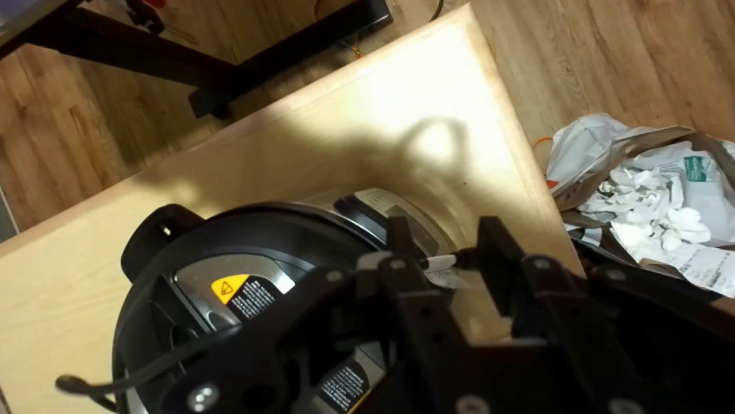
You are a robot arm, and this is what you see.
Please identify which of point (31, 186) and point (654, 141) is nearest the camera. Answer: Point (654, 141).
Point (104, 307) and point (75, 139): which of them is farther from the lens? Answer: Point (75, 139).
Please report the distance between the lens and point (425, 35). Answer: 20 inches.
Roughly how far is point (265, 251) from point (31, 186) in the actual scene? Answer: 73 inches.
Estimate how far from the lens point (265, 251) is. Answer: 12 inches.
Distance of point (74, 323) from the lens? Answer: 27 inches.
Estimate how far point (75, 139) lies from point (74, 323) in the physical scene. Answer: 47 inches.
